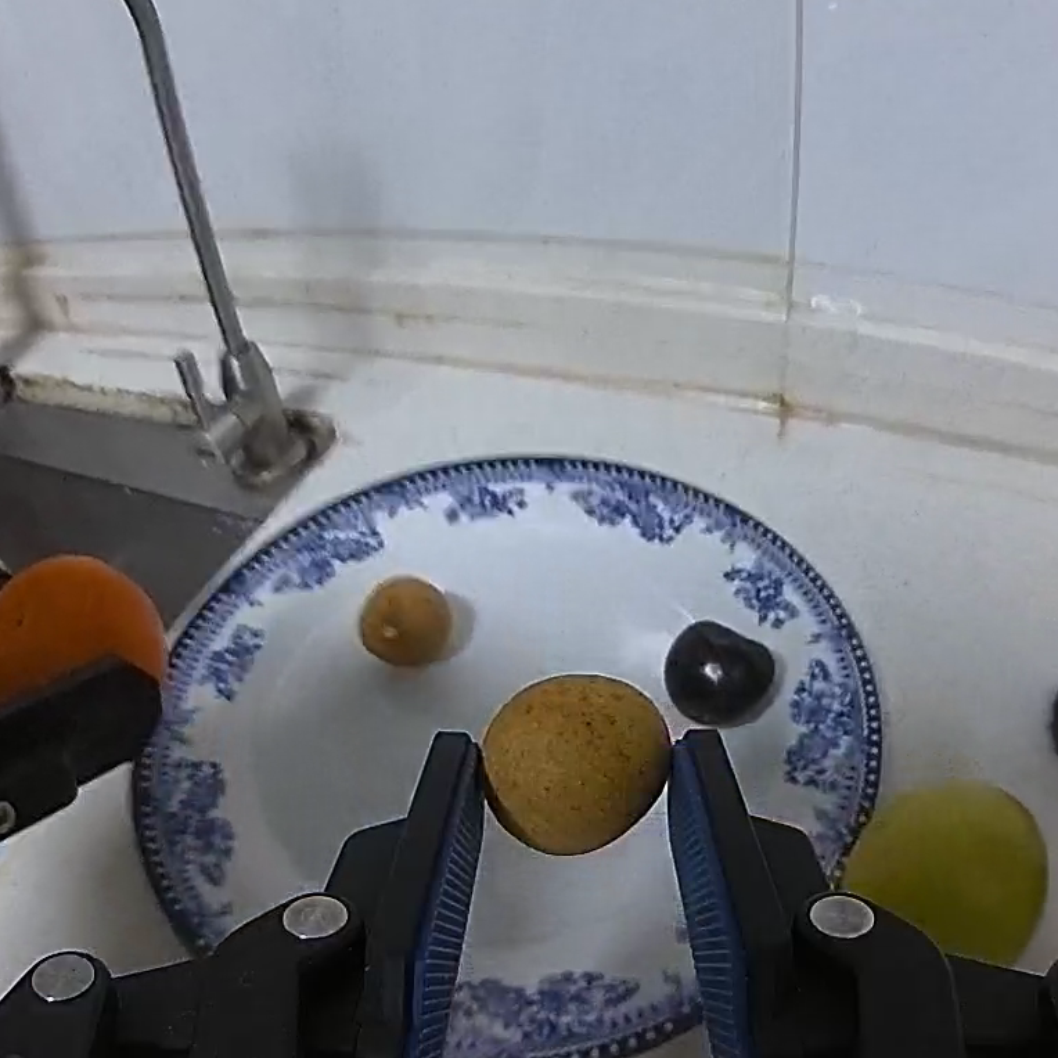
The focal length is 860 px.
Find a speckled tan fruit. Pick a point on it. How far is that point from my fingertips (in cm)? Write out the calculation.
Where the fingertips would meet: at (582, 762), depth ≈ 12.9 cm
Speckled tan fruit: at (574, 760), depth ≈ 10.8 cm
Forward = object depth - fingertip depth = 10.8 - 12.9 = -2.1 cm
Right of the fingertips ≈ -0.1 cm
Down from the fingertips ≈ -0.6 cm
Straight-line distance = √(forward² + right² + down²) = √((-2.1)² + (-0.1)² + (-0.6)²) = 2.2 cm
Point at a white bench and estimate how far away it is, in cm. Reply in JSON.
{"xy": [1046, 543], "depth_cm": 28.7}
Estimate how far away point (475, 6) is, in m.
0.30
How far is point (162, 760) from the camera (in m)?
0.22
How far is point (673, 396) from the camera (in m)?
0.37
